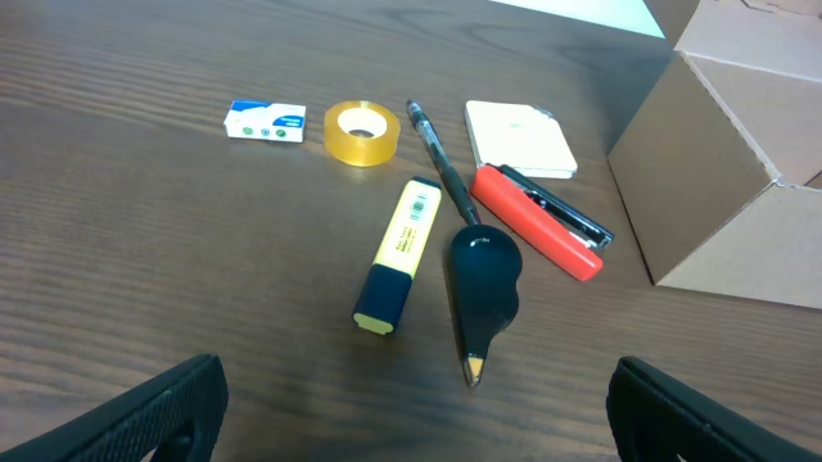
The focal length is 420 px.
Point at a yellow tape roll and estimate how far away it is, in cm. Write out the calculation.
Position in the image: (361, 123)
Edge pixels: (325, 134), (398, 134)
Size in the image = 398 − 325 = 73 px
Real size ≈ 5.2 cm
Distance = focal length × real size / size in the image = 420 × 5.2 / 73 = 29.9 cm
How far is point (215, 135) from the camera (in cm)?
29.6
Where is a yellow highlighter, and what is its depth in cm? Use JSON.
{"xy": [378, 309], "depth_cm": 21.6}
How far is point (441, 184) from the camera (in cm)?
30.6
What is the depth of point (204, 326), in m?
0.211
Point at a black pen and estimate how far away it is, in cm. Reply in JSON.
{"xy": [420, 122], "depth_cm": 33.3}
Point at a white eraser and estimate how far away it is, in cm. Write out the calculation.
Position in the image: (258, 119)
Edge pixels: (227, 117), (303, 124)
Size in the image = √((303 − 227)² + (124 − 117)²) = 76 px
Real size ≈ 5.3 cm
Distance = focal length × real size / size in the image = 420 × 5.3 / 76 = 29.3 cm
